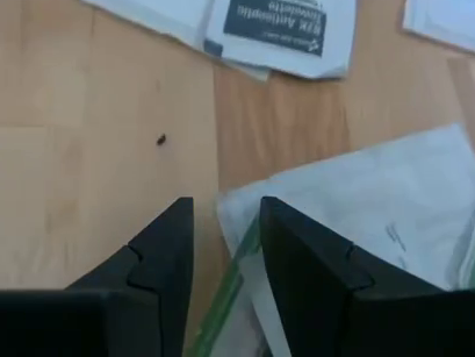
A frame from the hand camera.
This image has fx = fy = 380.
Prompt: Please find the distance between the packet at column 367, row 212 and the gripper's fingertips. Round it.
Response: 5 centimetres

